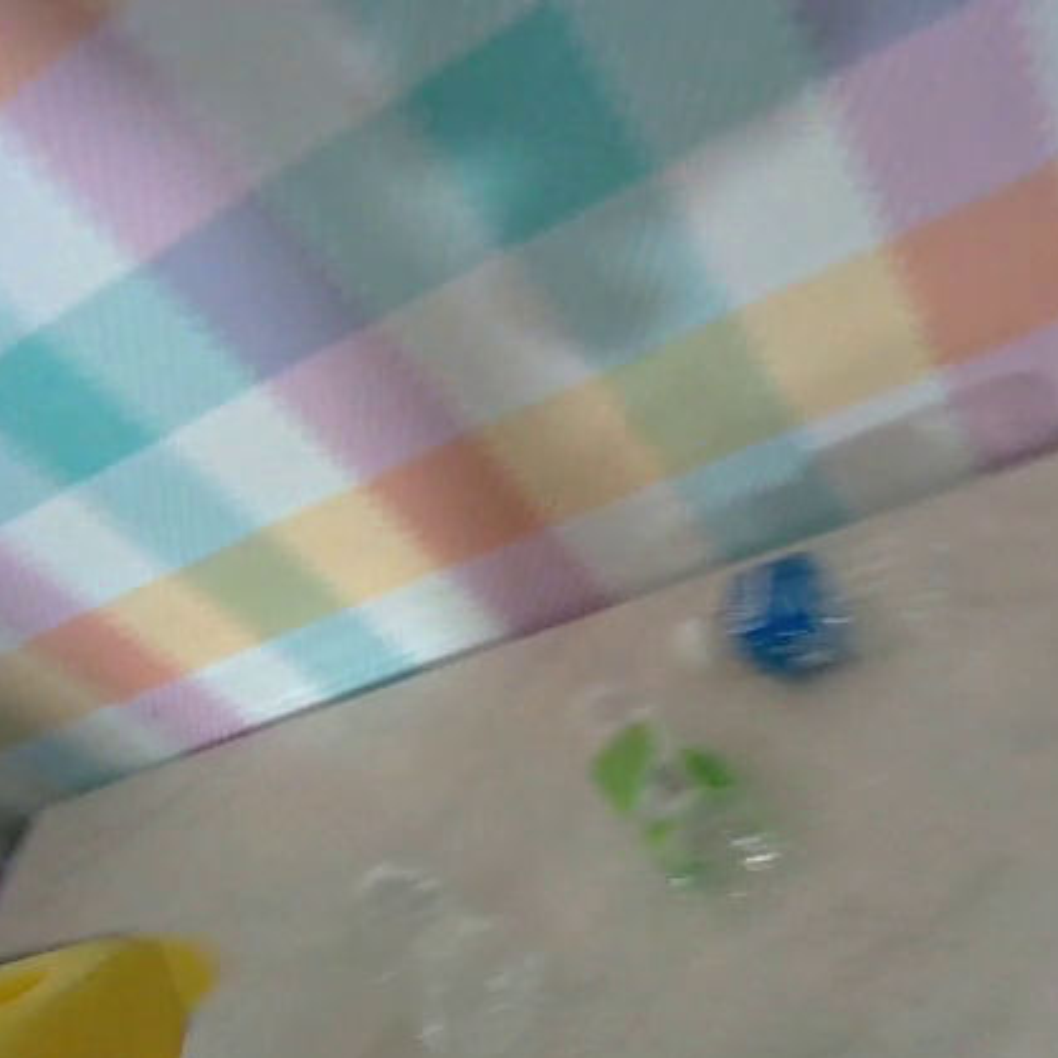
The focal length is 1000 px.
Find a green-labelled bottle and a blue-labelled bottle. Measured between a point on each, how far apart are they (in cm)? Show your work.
Green-labelled bottle: pixel (679, 798), depth ≈ 49.6 cm
Blue-labelled bottle: pixel (780, 616), depth ≈ 53.7 cm
Gap in the image plane ≈ 10.6 cm
Depth gap = 53.7 - 49.6 = 4.1 cm
Straight-line distance = √(gap in the image plane² + depth gap²) = √(10.6² + 4.1²) = 11.4 cm
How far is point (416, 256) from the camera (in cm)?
51.5
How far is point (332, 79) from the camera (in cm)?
45.0
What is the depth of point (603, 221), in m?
0.50
